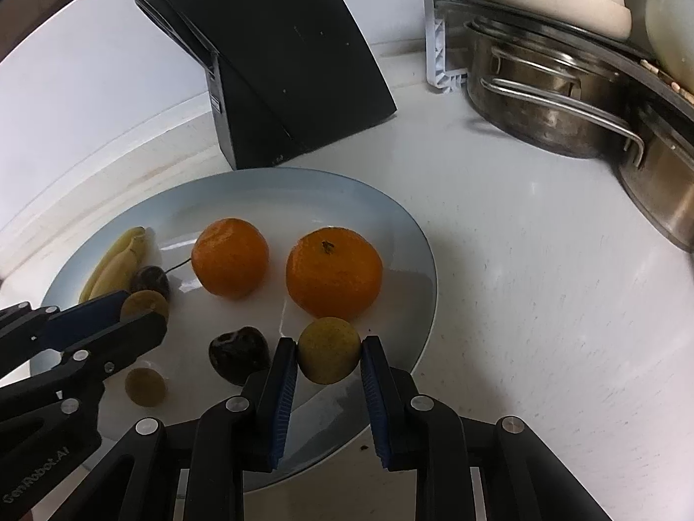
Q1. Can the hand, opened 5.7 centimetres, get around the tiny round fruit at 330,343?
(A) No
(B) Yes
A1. B

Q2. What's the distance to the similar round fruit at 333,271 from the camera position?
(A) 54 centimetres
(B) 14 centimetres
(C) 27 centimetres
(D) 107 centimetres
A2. B

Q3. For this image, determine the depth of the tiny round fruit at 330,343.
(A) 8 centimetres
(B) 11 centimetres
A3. B

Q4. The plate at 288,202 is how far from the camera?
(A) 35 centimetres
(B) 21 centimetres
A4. B

